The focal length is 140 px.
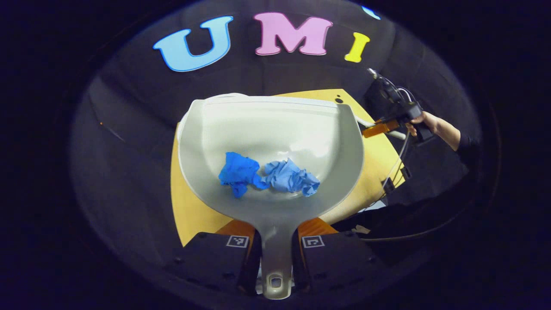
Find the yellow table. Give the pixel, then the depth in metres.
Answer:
(189, 211), 0.397 metres

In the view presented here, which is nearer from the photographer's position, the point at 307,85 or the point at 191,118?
the point at 191,118

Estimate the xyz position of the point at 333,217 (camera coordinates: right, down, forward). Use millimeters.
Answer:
(204, 238, 407)

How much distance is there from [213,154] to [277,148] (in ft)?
0.258

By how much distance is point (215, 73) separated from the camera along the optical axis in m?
0.438

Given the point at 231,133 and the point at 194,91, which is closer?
the point at 231,133

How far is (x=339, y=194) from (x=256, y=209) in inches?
3.32

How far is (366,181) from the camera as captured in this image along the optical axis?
47.1 cm

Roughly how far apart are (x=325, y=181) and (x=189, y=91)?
65.2cm

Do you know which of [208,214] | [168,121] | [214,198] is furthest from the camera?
[168,121]

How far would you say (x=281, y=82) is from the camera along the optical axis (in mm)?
599

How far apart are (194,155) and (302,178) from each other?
125 mm

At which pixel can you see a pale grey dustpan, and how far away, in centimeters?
(275,125), 16.2 centimeters

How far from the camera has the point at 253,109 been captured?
0.512ft

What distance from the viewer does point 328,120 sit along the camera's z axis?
0.538ft

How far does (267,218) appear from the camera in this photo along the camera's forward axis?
0.373 ft

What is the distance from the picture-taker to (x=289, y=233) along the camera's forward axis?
94 millimetres

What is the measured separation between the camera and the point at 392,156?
0.531 metres

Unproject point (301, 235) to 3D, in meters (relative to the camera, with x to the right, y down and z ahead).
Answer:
(0.020, 0.064, 0.084)
